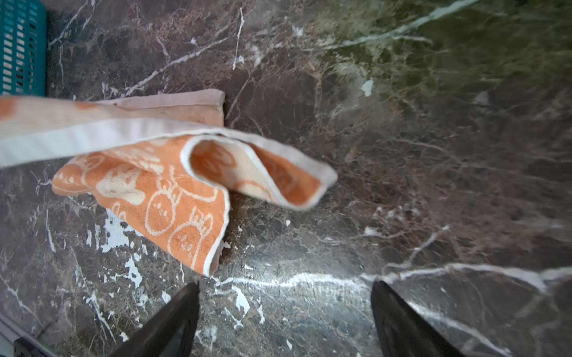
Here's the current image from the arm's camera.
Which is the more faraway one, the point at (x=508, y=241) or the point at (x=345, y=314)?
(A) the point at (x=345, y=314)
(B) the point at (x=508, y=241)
(A) the point at (x=345, y=314)
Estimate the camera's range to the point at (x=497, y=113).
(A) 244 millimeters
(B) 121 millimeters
(B) 121 millimeters
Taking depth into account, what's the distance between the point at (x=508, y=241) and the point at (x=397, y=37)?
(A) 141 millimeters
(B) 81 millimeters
(A) 141 millimeters
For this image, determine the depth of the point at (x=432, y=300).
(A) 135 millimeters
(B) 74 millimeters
(A) 135 millimeters
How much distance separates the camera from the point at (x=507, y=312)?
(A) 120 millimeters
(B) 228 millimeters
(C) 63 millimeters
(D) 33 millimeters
(A) 120 millimeters
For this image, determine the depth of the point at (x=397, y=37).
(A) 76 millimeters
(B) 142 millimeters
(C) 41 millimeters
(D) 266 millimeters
(B) 142 millimeters
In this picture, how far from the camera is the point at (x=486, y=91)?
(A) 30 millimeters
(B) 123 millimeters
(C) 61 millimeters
(B) 123 millimeters
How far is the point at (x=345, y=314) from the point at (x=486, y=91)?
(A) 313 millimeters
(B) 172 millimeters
(B) 172 millimeters
